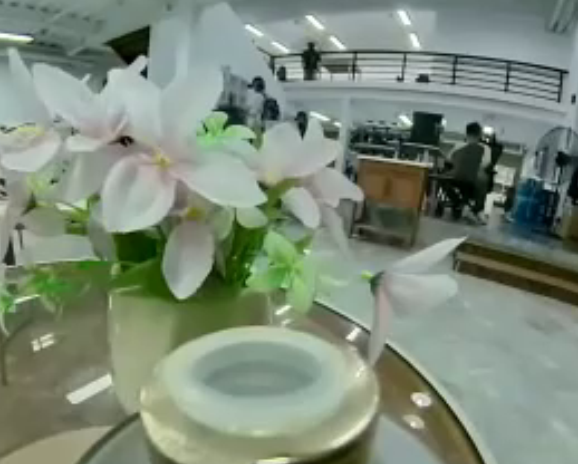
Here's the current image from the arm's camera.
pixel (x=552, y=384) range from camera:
106.5 cm
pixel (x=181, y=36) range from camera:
435.4 cm
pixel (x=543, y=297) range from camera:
218.1 cm
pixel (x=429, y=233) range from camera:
323.0 cm
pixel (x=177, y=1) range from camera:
417.4 cm
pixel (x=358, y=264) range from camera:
250.7 cm
